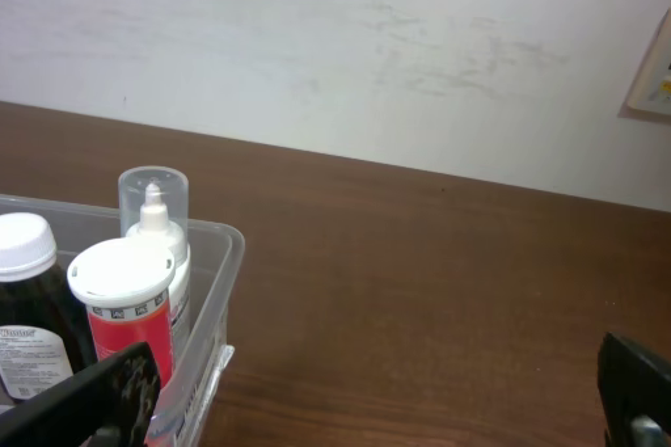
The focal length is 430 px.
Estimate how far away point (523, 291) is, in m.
0.409
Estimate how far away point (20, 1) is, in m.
0.540
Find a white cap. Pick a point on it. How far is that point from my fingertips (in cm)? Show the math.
Where the fingertips would meet: at (359, 365), depth ≈ 9.5 cm
White cap: at (11, 239), depth ≈ 18.9 cm
Forward = object depth - fingertip depth = 18.9 - 9.5 = 9.4 cm
Right of the fingertips ≈ -15.7 cm
Down from the fingertips ≈ -2.2 cm
Distance = sqrt(forward^2 + right^2 + down^2) = sqrt(9.4^2 + (-15.7)^2 + (-2.2)^2) = 18.4 cm
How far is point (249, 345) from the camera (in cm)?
30.4
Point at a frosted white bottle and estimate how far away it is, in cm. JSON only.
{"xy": [156, 226], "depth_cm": 20.0}
